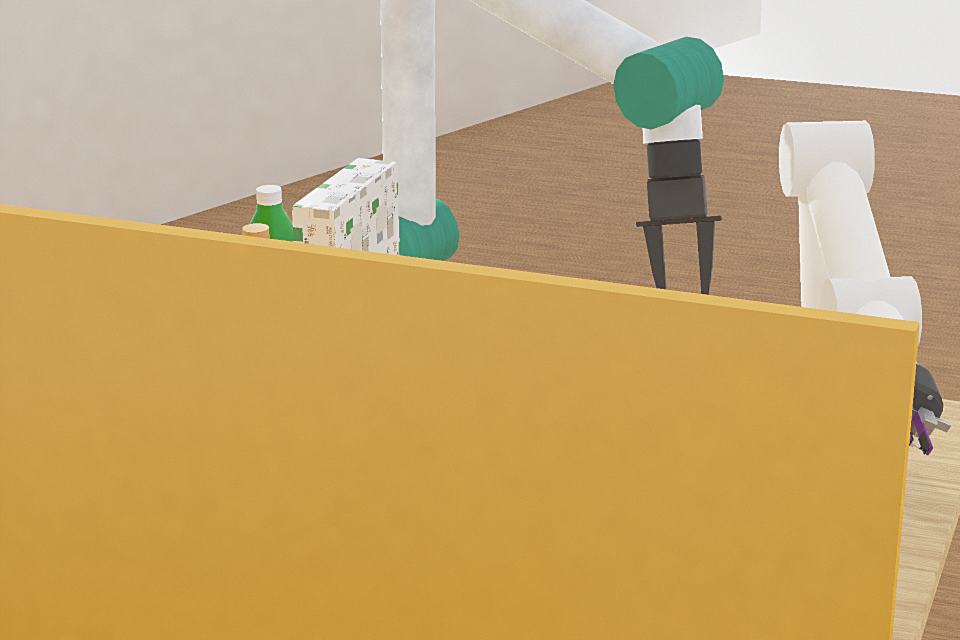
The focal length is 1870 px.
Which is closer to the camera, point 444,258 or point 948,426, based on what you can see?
point 948,426

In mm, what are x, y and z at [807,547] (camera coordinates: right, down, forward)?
(273, 190, 1557)

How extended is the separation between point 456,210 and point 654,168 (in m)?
3.15

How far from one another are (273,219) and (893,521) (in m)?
0.97

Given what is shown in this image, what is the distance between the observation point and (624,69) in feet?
7.24

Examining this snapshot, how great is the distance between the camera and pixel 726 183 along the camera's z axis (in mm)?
5560

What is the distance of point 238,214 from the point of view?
5342 millimetres

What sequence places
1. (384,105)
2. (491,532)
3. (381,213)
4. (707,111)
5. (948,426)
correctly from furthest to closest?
(707,111)
(384,105)
(381,213)
(948,426)
(491,532)

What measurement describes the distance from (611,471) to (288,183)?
409.1 cm

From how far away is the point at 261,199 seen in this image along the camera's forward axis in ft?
7.33

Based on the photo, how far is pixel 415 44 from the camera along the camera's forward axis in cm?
237.7

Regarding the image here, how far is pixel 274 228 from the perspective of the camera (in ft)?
7.34

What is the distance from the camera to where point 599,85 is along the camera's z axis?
6585 millimetres

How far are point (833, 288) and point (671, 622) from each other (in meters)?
0.57

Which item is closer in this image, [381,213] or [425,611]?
[425,611]

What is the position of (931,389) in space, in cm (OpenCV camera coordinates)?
(45.9, 7.1, 190.0)

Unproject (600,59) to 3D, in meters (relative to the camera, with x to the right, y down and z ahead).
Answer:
(0.144, -0.311, 2.230)

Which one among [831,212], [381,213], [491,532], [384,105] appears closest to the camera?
[491,532]

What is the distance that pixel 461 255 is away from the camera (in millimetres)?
5015

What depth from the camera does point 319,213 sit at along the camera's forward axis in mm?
2128

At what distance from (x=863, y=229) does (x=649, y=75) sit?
30.8 centimetres

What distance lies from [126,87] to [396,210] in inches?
115.24

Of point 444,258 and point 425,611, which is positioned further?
point 444,258
